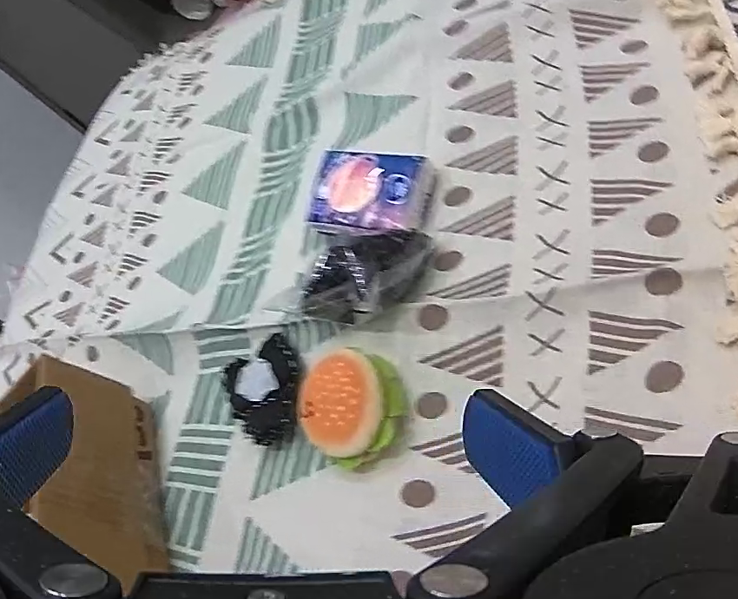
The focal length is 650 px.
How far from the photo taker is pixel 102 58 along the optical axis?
142.8 cm

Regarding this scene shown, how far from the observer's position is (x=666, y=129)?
0.311 metres

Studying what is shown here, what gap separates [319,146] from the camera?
0.470 meters

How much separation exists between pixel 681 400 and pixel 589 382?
45 millimetres

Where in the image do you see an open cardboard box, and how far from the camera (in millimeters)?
[91, 473], 350 millimeters

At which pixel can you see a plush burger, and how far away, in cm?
(347, 404), 31.0 cm

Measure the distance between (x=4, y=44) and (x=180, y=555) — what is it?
1.579 meters

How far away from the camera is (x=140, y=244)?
22.39 inches

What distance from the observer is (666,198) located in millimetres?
295

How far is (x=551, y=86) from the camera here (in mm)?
373

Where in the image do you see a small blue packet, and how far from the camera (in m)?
(369, 187), 0.377 m

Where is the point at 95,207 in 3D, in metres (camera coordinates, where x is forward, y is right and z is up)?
(0.642, -0.290, 0.095)

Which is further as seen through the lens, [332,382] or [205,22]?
[205,22]

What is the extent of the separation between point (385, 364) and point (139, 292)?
28.9cm

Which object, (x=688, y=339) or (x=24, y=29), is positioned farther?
(x=24, y=29)

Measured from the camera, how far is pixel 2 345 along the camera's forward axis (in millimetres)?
639

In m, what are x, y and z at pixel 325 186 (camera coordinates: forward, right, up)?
(0.391, -0.026, 0.069)

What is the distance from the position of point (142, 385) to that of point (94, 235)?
23.6cm

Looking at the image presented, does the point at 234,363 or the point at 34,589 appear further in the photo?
the point at 234,363

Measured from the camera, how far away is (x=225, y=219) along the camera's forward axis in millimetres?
501
